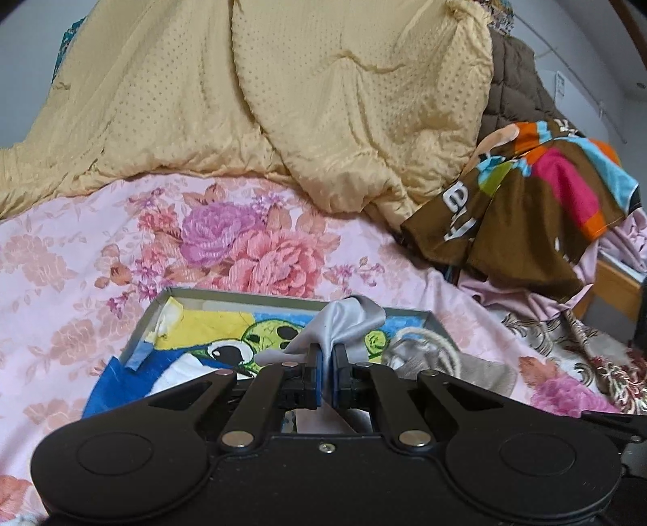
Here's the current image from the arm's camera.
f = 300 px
1. Determine whether the yellow quilt near (x=283, y=89) is located at a distance greater than 100 cm from the camera. (yes/no)
no
2. From where this photo was taken, how far away is the pink floral bedspread near (x=81, y=251), in centimetres?
approx. 30.0 cm
3. Is the light grey cloth near (x=344, y=324) located more distant from the camera compared to the shallow box near (x=227, y=293)? (yes/no)
no
4. Tell me if the point at (x=319, y=66) is farther away than the brown multicoloured garment near (x=526, y=194). (yes/no)
yes
5. I'd like to know the distance between the brown multicoloured garment near (x=526, y=194) and the point at (x=392, y=297). In centimetres, please.
approx. 28.4 cm
6. I'd like to know which is nearer the camera: the point at (x=392, y=297) or the point at (x=336, y=124).
the point at (x=392, y=297)
